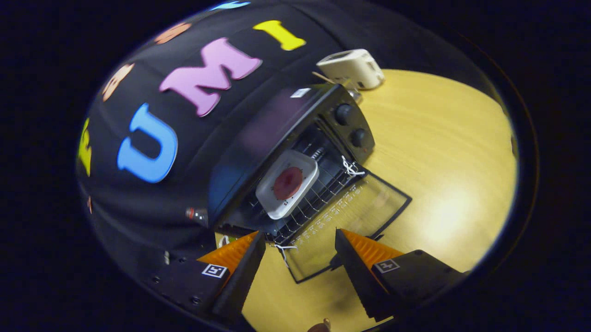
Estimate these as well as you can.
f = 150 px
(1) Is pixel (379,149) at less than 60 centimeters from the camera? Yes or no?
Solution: yes
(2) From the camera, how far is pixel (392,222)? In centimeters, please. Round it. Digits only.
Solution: 22
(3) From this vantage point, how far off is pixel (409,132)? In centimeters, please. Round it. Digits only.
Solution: 28
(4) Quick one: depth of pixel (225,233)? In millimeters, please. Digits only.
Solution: 227
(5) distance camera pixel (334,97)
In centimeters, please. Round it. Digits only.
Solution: 19
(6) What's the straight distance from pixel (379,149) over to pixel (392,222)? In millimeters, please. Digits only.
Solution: 186
